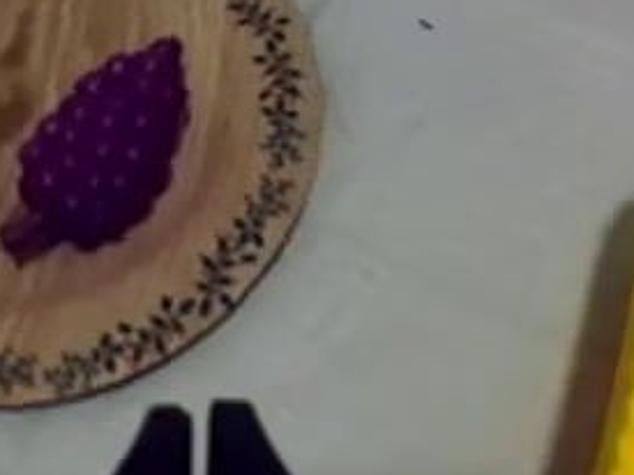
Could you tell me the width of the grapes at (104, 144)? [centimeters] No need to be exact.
about 6 cm

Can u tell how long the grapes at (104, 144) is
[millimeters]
about 123 mm

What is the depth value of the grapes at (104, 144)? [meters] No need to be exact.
about 0.40 m

